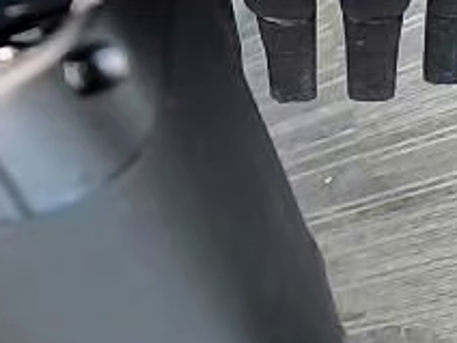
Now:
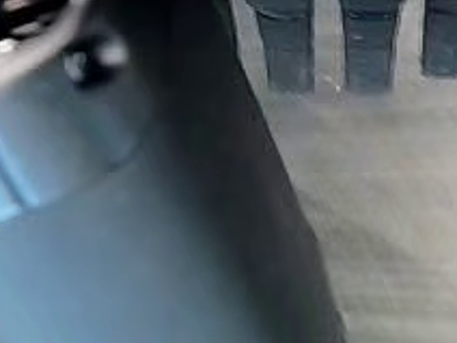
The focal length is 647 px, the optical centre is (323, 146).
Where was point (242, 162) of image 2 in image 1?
on the gripper
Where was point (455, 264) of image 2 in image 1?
out of view
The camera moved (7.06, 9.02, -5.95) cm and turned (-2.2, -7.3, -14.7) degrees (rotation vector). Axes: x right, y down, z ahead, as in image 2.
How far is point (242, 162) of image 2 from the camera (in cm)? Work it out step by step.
In image 1: it moves with the camera, so can't triangulate
Estimated depth ≈ 5.8 cm
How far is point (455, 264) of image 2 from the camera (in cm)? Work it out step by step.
In image 1: out of view, so can't triangulate
Estimated depth ≈ 66.3 cm
